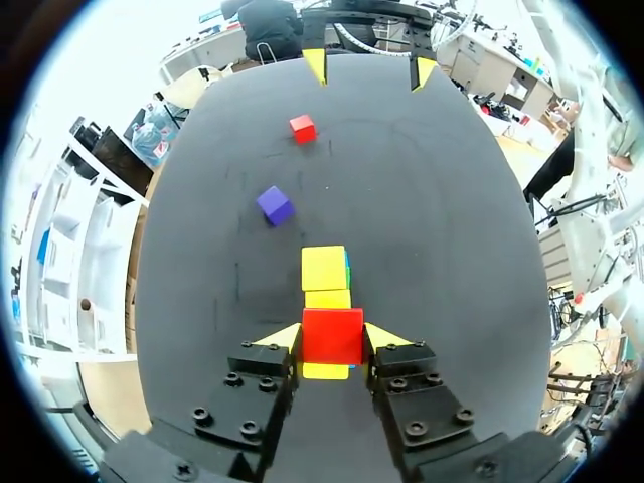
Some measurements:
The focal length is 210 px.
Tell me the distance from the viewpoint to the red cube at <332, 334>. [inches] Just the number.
4.1
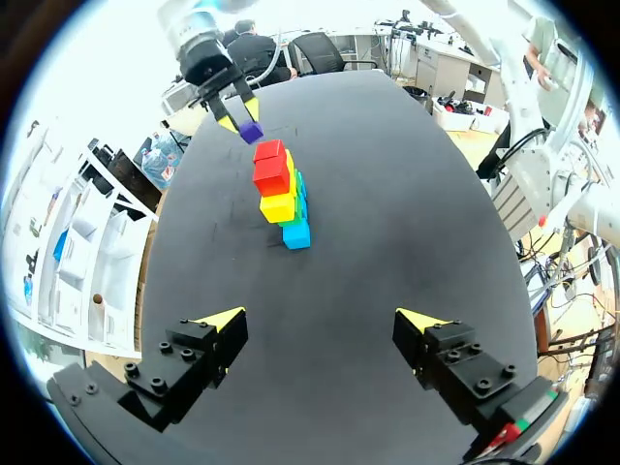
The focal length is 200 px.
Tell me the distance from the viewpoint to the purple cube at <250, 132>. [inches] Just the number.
11.1
